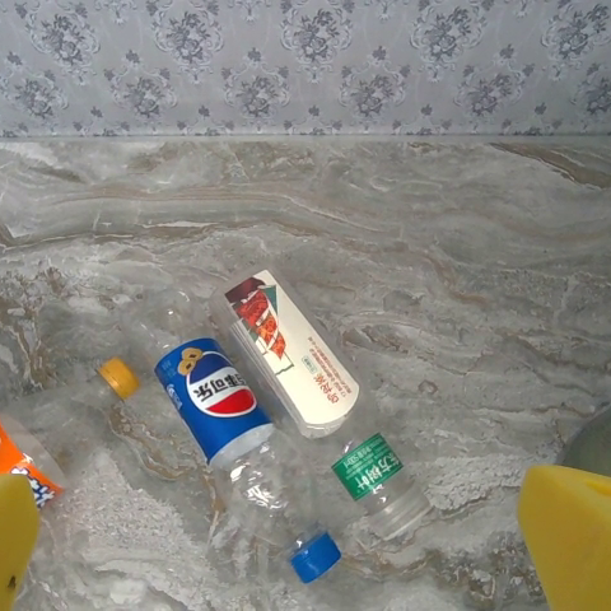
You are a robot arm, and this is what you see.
What is the remaining forward travel for the fingers to reach the blue bottle at (213, 402)?
About 199 mm.
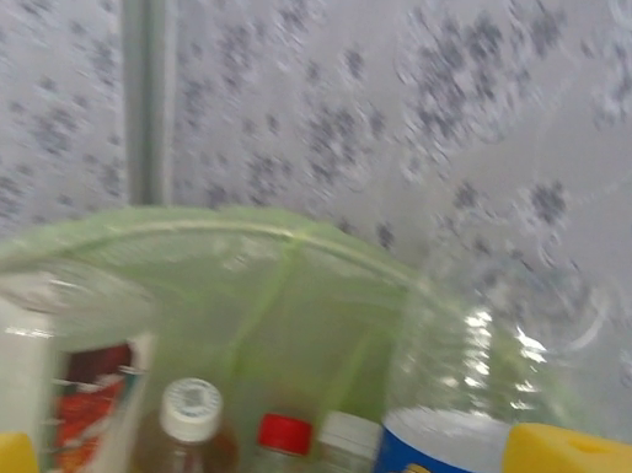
What is the remaining forward travel for the fingers to reach the bin at (228, 226)?
About 131 mm.
